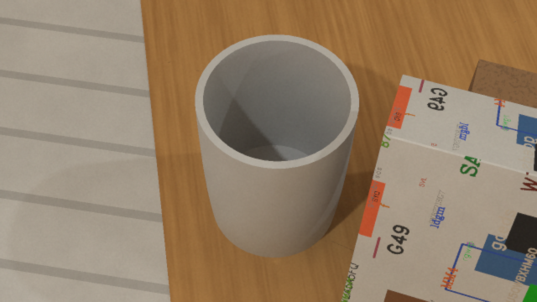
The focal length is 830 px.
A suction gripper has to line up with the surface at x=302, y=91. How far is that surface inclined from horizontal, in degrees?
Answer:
89
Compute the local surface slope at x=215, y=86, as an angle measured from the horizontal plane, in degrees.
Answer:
90
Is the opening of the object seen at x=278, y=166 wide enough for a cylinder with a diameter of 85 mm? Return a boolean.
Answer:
False
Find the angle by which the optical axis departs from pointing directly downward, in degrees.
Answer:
32
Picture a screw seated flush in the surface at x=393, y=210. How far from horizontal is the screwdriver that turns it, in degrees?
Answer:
20
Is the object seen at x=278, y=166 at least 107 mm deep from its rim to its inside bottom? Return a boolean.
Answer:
False
